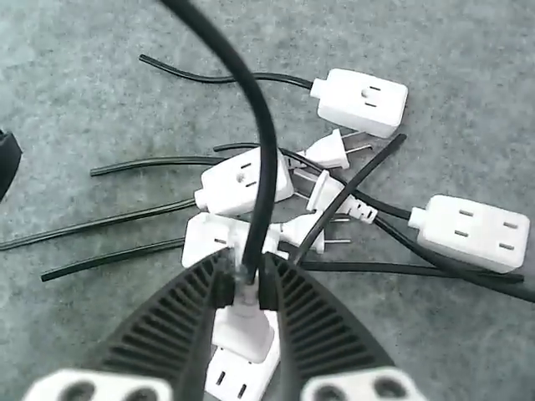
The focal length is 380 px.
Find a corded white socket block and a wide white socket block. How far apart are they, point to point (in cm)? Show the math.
Corded white socket block: pixel (247, 181), depth ≈ 21.2 cm
Wide white socket block: pixel (471, 232), depth ≈ 19.7 cm
Difference across the image ≈ 11.9 cm
Depth difference = 21.2 − 19.7 = 1.5 cm
Straight-line distance = √(difference across the image² + depth difference²) = √(11.9² + 1.5²) = 12.0 cm
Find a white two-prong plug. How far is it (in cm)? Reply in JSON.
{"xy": [244, 328], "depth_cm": 13.0}
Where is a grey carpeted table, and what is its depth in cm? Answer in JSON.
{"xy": [75, 100], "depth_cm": 27.8}
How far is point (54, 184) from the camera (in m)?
0.258
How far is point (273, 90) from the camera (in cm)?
25.9
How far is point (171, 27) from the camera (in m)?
0.289
